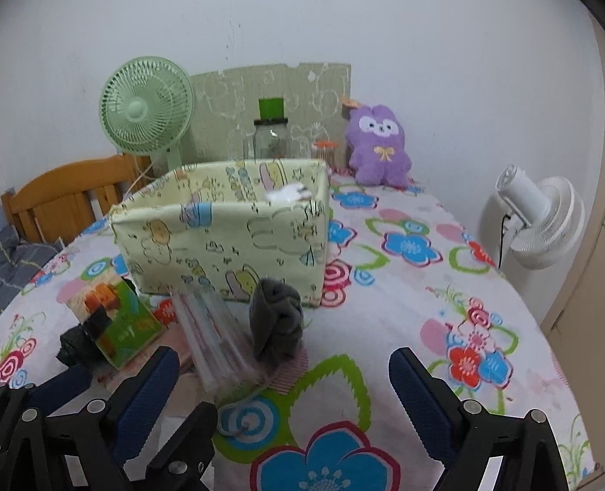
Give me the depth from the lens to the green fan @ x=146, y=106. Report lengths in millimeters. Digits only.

395

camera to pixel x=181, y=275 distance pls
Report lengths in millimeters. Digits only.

226

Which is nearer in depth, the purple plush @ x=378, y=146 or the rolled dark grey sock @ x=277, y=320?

rolled dark grey sock

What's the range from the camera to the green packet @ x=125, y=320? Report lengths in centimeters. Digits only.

17.0

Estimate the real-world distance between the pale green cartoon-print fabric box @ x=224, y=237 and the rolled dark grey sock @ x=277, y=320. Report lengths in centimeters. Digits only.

8.2

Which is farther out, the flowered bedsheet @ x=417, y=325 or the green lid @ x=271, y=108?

green lid

